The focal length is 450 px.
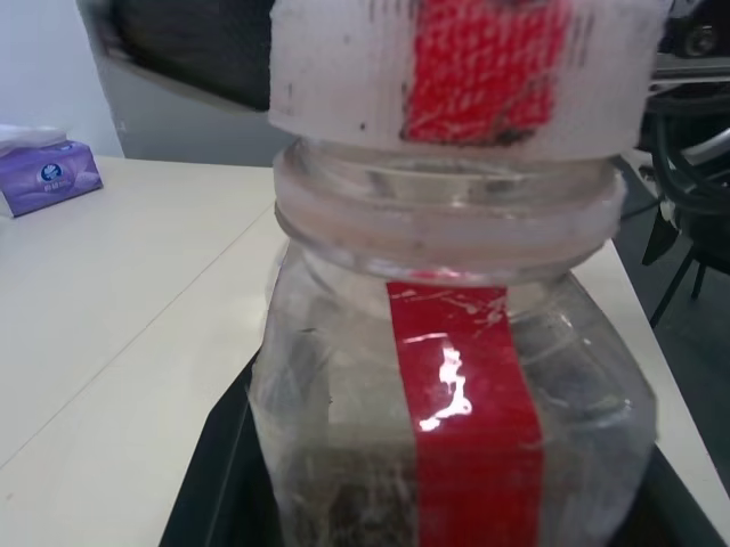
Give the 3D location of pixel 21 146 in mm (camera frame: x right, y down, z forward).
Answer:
(-472, -170, 608)

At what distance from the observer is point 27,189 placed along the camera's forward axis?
0.601m

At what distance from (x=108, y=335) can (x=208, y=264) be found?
0.120 m

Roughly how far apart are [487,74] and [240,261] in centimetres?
41.9

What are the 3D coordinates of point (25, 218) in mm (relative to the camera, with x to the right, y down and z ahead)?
(-459, -71, 598)

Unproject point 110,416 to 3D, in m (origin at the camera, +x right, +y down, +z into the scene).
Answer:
(-0.168, 0.095, 0.290)

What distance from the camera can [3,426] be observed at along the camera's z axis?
28.8 cm

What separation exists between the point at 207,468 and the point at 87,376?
1.064 feet

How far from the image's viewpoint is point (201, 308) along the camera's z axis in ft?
1.288

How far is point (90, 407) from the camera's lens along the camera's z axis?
0.978 ft

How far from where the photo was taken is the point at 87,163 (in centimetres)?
65.4

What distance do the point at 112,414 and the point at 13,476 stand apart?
0.057 m

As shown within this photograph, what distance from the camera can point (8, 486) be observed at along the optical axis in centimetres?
25.1

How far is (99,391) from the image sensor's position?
31.1 cm

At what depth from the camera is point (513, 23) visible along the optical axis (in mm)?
64

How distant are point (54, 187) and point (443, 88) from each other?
2.371 ft

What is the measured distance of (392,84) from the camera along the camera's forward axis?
0.227 ft

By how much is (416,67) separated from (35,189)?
71.4 cm
